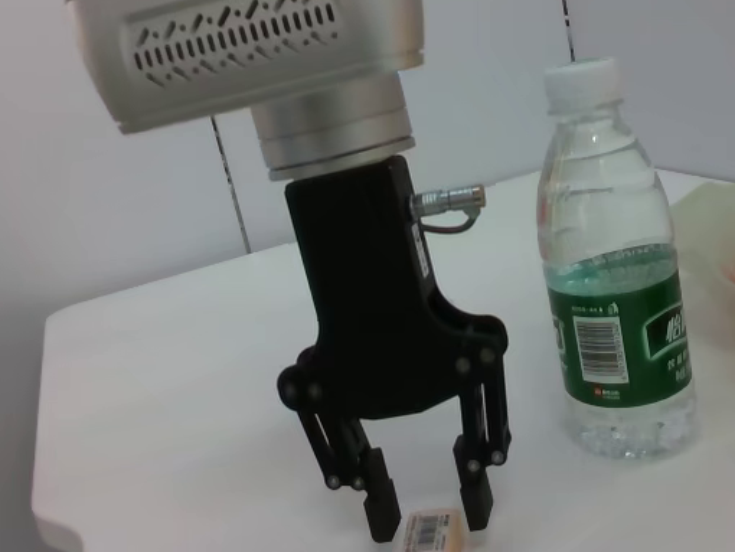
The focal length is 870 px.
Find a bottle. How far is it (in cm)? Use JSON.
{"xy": [608, 252], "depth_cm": 37.1}
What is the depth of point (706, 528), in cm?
34.1
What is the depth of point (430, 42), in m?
0.926
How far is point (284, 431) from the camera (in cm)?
48.9
